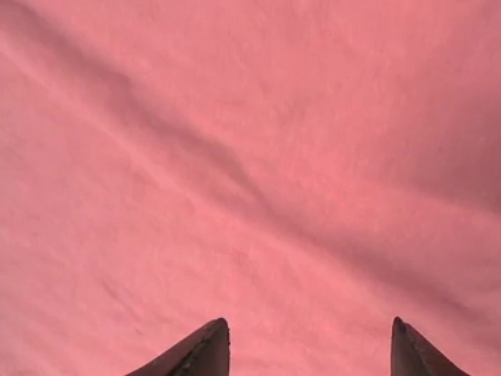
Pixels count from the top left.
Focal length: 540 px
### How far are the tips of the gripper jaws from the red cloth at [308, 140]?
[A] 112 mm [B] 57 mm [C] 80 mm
C

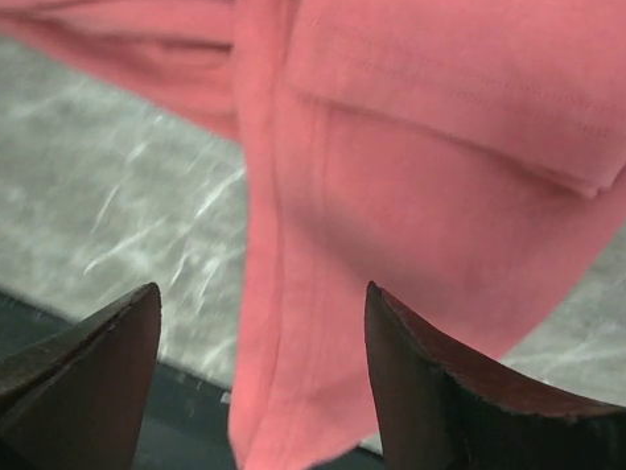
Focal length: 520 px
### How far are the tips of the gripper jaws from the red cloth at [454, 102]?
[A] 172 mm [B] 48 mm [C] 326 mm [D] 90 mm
D

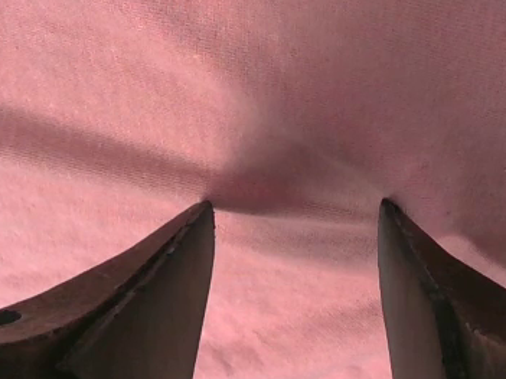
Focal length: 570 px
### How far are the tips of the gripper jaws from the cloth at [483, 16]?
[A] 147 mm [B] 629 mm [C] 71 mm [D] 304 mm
C

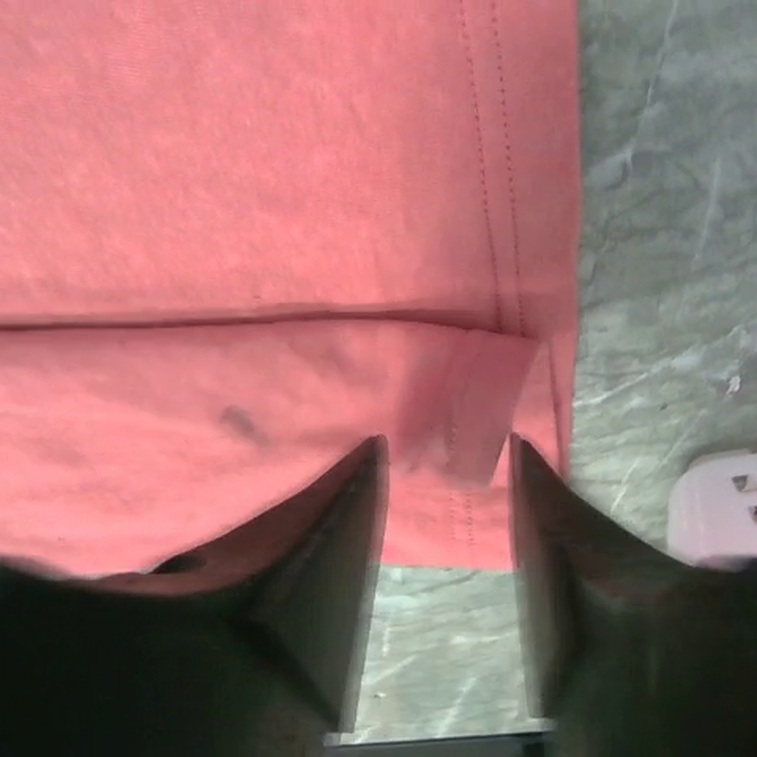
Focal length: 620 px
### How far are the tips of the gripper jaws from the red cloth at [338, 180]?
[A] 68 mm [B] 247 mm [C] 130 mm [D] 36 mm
A

